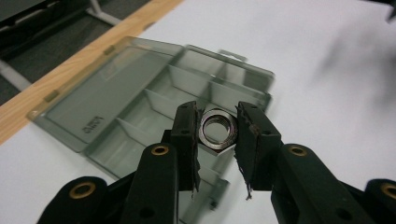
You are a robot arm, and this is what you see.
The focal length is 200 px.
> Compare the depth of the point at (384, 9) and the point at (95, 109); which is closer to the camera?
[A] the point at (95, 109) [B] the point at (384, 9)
A
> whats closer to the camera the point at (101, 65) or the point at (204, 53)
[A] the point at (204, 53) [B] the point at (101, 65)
A
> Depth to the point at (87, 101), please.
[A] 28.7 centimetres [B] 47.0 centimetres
A
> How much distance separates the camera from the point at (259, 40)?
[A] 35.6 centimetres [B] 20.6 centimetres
A
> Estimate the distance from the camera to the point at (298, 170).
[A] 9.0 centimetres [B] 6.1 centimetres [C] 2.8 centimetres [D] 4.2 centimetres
B
